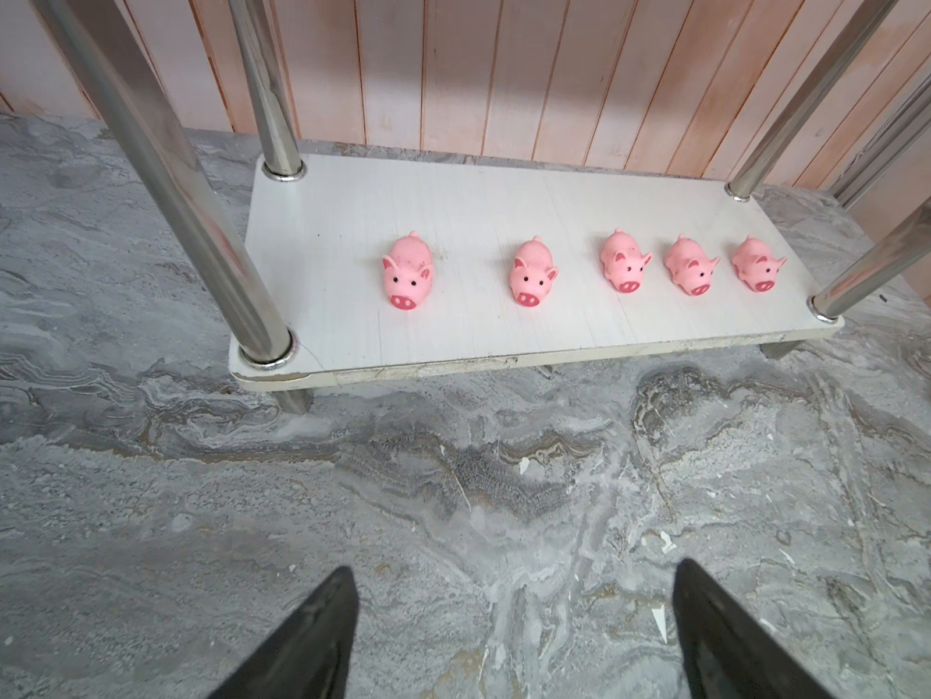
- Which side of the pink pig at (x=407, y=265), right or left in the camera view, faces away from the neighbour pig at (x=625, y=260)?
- left
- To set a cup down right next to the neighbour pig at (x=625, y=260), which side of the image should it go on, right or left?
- right
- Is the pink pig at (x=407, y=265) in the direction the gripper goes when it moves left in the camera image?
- yes
